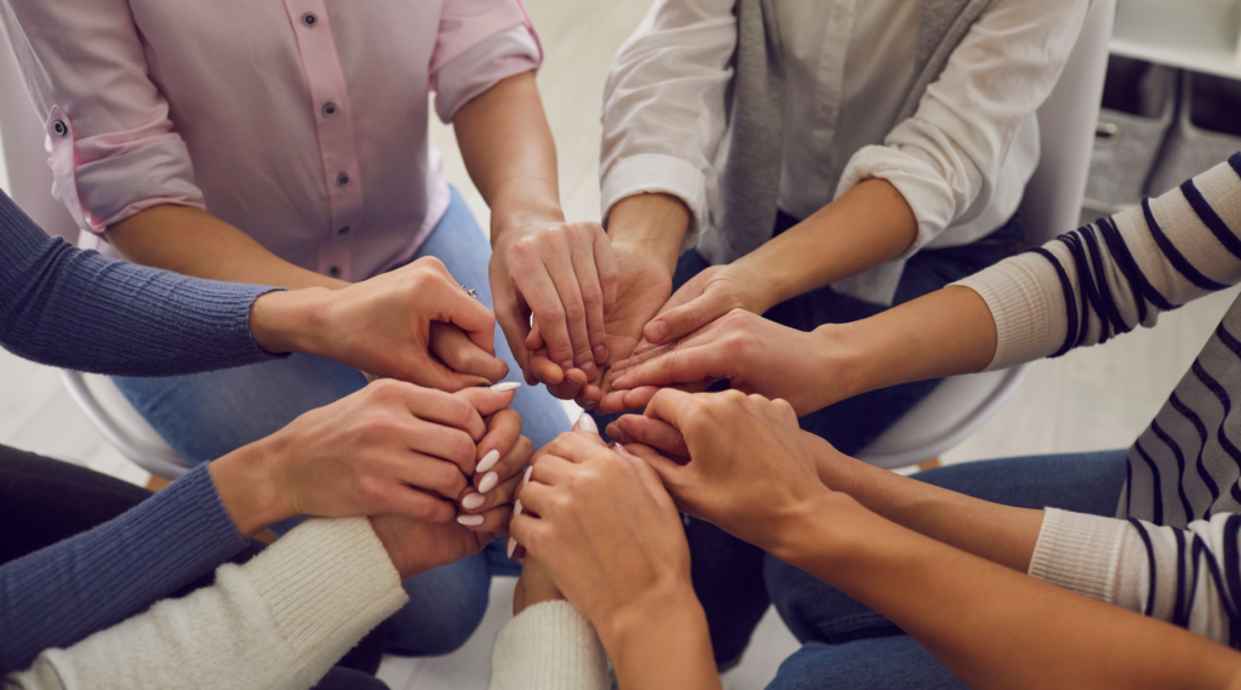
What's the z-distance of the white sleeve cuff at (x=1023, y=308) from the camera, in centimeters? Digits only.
72.2
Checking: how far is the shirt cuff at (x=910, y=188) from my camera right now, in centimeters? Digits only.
76.6
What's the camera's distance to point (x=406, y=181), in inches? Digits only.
34.7
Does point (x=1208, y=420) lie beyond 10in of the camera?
Yes.
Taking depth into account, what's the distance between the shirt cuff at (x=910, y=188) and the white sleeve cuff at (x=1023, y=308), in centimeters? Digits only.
12.5
